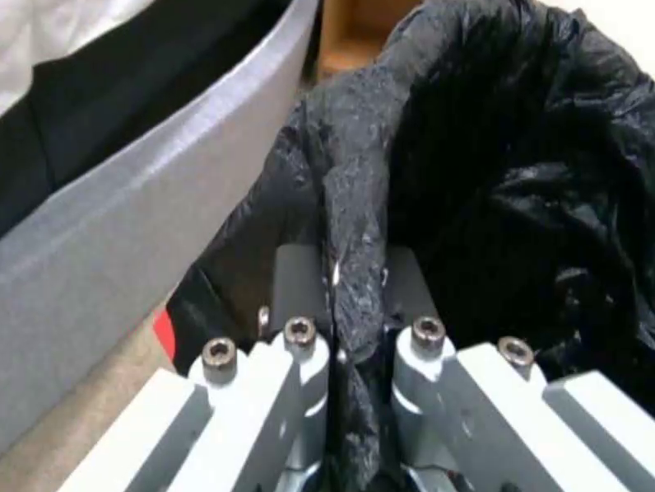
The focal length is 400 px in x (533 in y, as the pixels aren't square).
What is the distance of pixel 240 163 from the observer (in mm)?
649

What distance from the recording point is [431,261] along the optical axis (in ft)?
0.718

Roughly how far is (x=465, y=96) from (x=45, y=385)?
47.9 cm

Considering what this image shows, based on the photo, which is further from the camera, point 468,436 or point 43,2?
point 43,2

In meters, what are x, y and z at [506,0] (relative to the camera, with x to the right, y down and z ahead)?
(0.072, -0.074, 0.165)

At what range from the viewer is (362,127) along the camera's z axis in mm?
124

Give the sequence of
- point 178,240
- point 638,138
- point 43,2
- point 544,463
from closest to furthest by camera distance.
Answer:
point 544,463 → point 638,138 → point 43,2 → point 178,240

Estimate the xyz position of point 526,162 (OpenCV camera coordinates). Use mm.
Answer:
(98, -31, 204)

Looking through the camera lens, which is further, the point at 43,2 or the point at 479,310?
the point at 43,2

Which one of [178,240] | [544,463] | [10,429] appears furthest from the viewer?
[178,240]

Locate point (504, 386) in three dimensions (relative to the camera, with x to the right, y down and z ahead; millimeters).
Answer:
(32, 19, 76)

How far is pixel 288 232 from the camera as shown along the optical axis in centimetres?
14.4

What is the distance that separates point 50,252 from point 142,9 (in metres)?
0.207

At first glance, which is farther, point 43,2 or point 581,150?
point 43,2

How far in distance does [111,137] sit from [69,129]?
51mm

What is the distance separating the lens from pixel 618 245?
205 mm

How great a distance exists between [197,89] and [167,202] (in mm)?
133

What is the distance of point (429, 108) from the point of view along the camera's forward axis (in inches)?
6.27

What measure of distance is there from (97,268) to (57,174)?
0.287ft

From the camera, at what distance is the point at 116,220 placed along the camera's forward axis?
17.09 inches

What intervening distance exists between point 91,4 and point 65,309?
238 millimetres

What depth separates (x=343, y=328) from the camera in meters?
0.095

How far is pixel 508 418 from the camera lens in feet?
0.229
